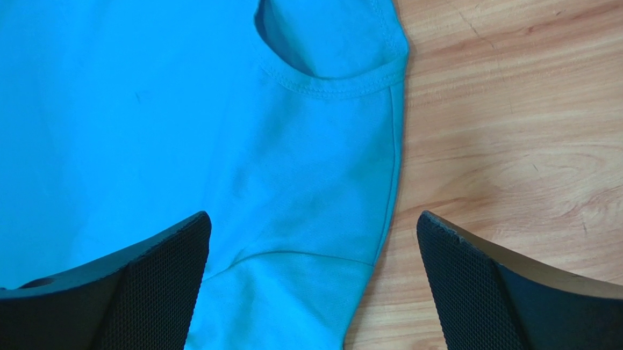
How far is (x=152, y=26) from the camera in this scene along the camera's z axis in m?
0.300

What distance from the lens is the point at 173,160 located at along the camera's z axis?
295 millimetres

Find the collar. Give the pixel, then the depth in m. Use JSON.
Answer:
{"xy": [333, 85], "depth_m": 0.238}

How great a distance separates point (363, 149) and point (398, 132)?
0.025 m

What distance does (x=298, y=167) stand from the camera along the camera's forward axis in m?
0.251

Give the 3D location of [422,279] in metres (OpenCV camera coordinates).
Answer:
(0.071, 0.067, 0.220)

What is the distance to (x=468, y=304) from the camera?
0.329 ft

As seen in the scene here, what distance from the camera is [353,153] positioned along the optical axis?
23.4 centimetres

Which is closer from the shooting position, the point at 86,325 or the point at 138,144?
the point at 86,325

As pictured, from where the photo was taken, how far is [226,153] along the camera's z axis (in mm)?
274

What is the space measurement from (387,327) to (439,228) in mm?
133

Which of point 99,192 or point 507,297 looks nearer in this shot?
point 507,297

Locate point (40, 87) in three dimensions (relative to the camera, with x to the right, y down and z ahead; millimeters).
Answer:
(-282, -91, 362)

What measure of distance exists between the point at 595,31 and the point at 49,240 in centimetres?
48.7

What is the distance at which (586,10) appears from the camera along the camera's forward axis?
0.598 feet

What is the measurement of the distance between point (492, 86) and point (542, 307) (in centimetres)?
16.7

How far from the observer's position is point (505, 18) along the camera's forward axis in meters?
0.197

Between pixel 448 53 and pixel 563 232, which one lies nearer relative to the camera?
pixel 563 232
